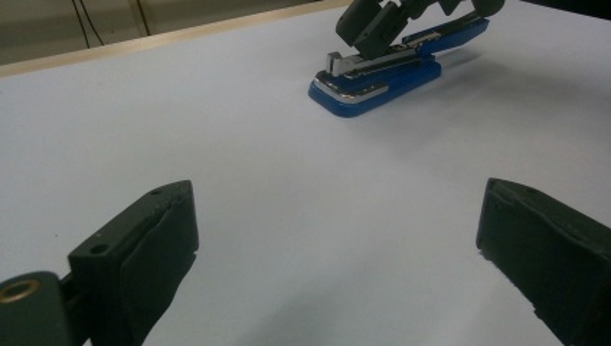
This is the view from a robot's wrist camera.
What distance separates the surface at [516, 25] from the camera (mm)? 421 millimeters
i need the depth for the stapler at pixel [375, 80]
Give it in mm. 267 millimeters
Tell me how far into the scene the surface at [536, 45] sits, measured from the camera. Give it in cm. 37.2 centimeters
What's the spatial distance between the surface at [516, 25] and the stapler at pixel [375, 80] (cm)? 30.0 centimeters
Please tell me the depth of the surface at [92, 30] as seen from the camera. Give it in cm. 112.9 centimeters
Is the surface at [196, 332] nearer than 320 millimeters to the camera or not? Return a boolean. True
